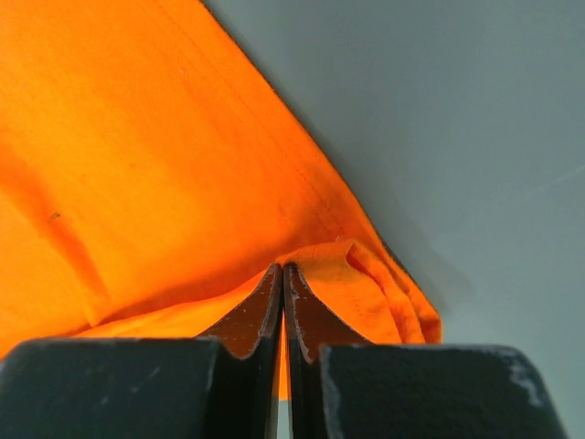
Q: How far is the surface at column 48, row 182 from the surface at column 118, row 74? Use millimeters.
A: about 86 mm
Q: Are the camera and the surface at column 254, row 376 separated by more than 20 mm?
A: yes
Q: I need to know: is the surface at column 118, row 74 over 400 mm from the camera?
A: no
